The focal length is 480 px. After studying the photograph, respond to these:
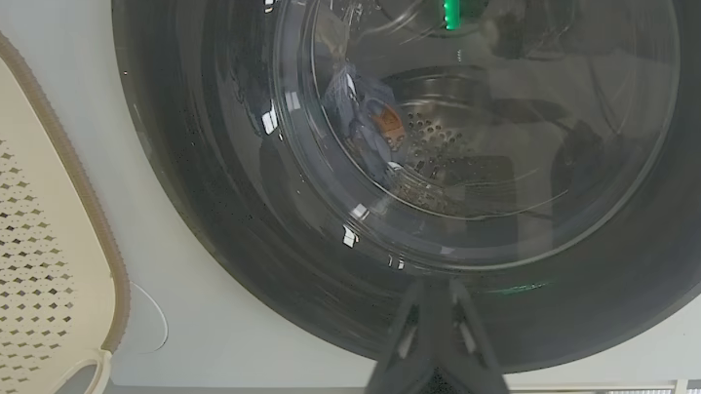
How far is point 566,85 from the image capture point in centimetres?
35.4

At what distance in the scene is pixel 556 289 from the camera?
1.228 feet

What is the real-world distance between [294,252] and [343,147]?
0.325ft

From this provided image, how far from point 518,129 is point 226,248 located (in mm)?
261

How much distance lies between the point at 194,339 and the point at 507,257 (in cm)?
33.7

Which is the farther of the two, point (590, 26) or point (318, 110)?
point (318, 110)

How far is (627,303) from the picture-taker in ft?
1.153

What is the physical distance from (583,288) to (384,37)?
26.4 centimetres

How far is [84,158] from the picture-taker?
45.6 cm

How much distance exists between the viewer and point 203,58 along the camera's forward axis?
0.366 metres

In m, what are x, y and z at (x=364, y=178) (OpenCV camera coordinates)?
(0.014, -0.015, 0.428)

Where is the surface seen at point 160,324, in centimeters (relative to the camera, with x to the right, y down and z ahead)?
(-19.2, 13.3, 52.4)

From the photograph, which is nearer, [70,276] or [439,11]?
[439,11]

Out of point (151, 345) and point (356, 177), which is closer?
point (356, 177)

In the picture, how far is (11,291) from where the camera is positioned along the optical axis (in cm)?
48.1

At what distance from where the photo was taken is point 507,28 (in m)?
0.359

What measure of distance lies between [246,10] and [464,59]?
0.534 ft

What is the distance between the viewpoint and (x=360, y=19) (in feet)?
1.281

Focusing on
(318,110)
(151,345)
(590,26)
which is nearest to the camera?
(590,26)

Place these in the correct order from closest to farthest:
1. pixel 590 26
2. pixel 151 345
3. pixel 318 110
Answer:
pixel 590 26, pixel 318 110, pixel 151 345

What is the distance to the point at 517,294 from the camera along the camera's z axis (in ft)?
1.268

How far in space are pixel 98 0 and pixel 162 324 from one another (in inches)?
11.92

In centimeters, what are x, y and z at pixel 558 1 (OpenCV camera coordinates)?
(15.1, -14.5, 33.5)
